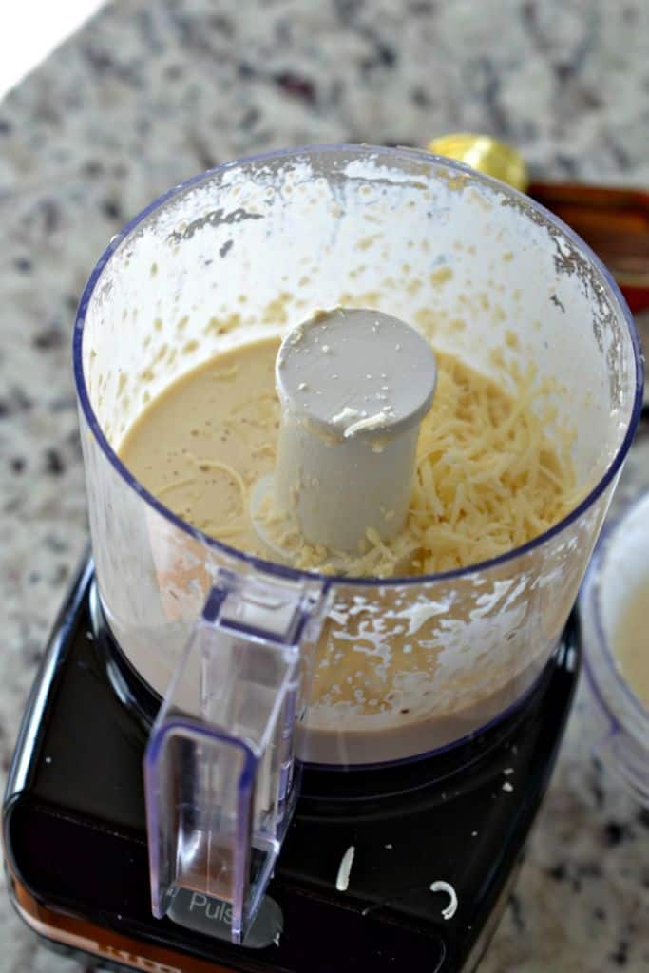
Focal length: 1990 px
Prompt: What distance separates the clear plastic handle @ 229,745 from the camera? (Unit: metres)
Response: Approx. 0.382 metres.

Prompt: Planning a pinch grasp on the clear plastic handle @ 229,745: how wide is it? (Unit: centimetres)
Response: Approx. 2.9 centimetres.

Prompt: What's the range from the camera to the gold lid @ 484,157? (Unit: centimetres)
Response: Approx. 62.2 centimetres.

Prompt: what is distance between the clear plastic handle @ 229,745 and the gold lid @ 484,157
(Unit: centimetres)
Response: Approx. 29.3 centimetres.

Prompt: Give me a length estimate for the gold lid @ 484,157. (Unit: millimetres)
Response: Approx. 32 millimetres.

